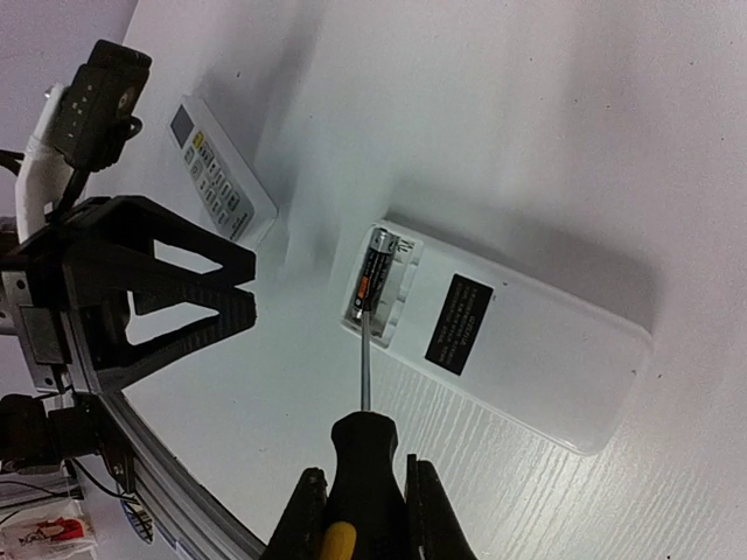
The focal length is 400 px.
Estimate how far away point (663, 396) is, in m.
0.122
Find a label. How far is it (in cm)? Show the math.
Location: (468, 298)
Opposite edges: (442, 366), (474, 281)
Size in pixels = sqrt((474 - 442)**2 + (366 - 281)**2) = 91 px
Actual size ~ 3.6 cm
Depth = focal length * actual size / size in pixels = 400 * 3.6 / 91 = 15.8 cm
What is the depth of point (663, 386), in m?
0.122
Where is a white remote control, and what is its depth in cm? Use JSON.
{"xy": [239, 207], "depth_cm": 22.6}
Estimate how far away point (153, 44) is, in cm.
35.9
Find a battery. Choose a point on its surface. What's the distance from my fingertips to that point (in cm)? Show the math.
Where the fingertips would meet: at (362, 485), depth ~ 9.3 cm
Battery: at (377, 263), depth ~ 17.7 cm
Forward = object depth - fingertip depth = 17.7 - 9.3 = 8.4 cm
Right of the fingertips ~ 0.6 cm
Down from the fingertips ~ -6.0 cm
Distance = sqrt(forward**2 + right**2 + down**2) = sqrt(8.4**2 + 0.6**2 + (-6.0)**2) = 10.3 cm
